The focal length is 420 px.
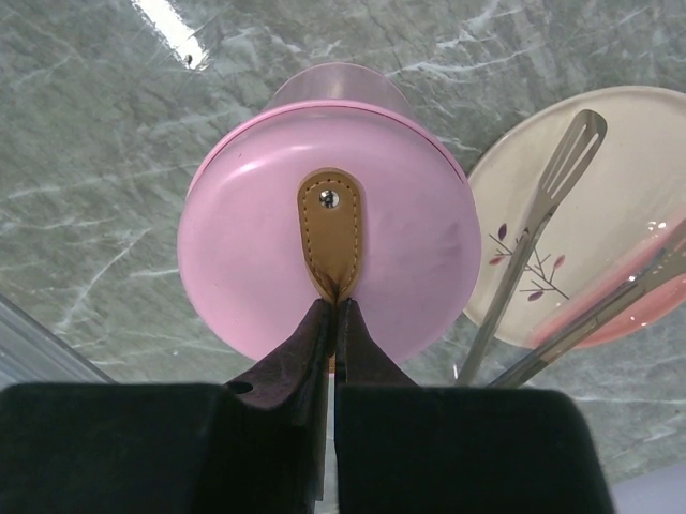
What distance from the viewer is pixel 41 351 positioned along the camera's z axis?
0.373 meters

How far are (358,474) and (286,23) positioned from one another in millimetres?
268

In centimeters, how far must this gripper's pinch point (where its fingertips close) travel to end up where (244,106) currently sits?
17.7

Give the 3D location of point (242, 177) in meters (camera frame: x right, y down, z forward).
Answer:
(-0.032, -0.023, 0.124)

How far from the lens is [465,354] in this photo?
377 millimetres

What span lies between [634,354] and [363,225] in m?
0.365

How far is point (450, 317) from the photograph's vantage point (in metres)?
0.154

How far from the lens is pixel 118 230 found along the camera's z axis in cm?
31.4

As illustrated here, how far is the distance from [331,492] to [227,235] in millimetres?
85

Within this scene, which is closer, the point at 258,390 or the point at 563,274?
the point at 258,390

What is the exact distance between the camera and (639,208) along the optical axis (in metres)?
0.296

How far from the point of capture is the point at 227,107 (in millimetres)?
271

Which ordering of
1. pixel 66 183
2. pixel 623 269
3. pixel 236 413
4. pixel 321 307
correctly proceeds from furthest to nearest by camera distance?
pixel 623 269 > pixel 66 183 > pixel 321 307 > pixel 236 413

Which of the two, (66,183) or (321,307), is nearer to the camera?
(321,307)

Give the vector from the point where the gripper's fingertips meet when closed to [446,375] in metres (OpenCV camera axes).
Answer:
(0.093, 0.093, 0.240)

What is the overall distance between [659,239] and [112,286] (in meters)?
0.423

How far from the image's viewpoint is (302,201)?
0.126m

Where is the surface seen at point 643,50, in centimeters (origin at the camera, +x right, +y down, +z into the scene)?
(17.8, -12.4, 25.4)

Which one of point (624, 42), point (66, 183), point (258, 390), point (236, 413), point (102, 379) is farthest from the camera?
point (102, 379)

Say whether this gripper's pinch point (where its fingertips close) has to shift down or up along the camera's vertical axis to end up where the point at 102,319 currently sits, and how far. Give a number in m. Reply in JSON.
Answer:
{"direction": "down", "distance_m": 0.037}

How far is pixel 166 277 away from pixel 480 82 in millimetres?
271

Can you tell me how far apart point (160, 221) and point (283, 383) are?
0.892 feet

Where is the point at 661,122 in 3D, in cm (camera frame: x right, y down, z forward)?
(19.8, -8.4, 26.5)

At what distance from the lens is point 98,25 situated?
0.247 metres

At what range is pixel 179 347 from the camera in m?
0.372

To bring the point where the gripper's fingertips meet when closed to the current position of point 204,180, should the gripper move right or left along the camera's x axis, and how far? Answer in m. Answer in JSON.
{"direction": "left", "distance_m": 0.039}

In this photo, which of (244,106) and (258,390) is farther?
(244,106)
